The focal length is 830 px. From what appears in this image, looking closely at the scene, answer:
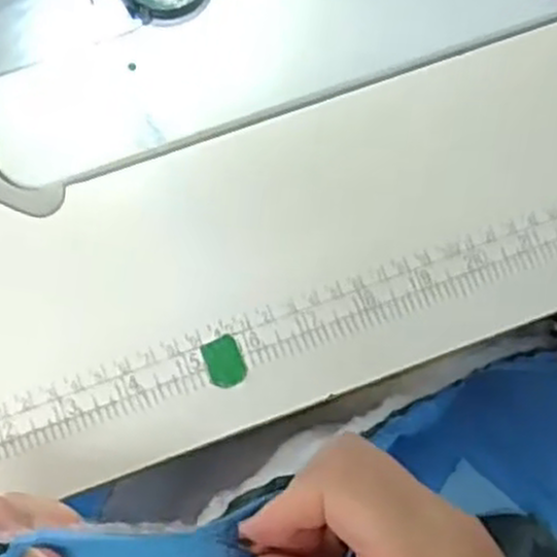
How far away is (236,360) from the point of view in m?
0.332

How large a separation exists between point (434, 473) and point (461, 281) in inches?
6.52

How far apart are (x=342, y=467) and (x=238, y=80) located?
19.1 centimetres

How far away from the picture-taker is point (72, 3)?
1.201ft

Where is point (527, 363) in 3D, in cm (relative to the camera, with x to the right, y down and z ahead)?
(12.9, 4.5, 42.4)

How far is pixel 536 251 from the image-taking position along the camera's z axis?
1.161 ft

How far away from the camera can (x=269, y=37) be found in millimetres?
372

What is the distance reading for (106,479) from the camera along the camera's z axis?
0.318 meters

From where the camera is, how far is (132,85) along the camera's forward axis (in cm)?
36.0

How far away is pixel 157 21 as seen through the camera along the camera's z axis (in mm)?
367

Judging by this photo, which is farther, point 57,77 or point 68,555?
point 57,77

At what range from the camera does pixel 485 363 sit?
386mm

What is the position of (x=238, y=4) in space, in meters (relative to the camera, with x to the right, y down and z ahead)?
(-0.017, -0.119, 0.373)

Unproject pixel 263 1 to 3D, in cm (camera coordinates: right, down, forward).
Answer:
(-0.7, -12.1, 37.5)

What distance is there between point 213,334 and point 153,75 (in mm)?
115

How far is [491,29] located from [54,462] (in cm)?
26.6

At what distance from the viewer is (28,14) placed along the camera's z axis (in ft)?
1.194

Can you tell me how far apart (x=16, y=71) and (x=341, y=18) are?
143 millimetres

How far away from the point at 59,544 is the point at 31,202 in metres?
0.156
